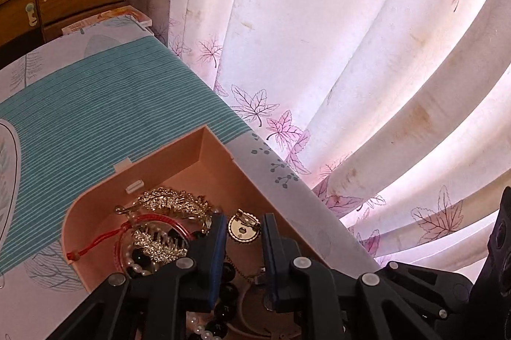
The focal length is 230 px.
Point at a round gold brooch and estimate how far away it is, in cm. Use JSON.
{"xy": [243, 230], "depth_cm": 12.7}
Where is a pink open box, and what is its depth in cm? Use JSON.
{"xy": [183, 162], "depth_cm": 18.4}
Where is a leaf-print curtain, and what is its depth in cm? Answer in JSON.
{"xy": [360, 74], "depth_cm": 22.5}
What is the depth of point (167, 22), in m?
0.578
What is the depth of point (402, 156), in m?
0.204
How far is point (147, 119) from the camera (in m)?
0.215
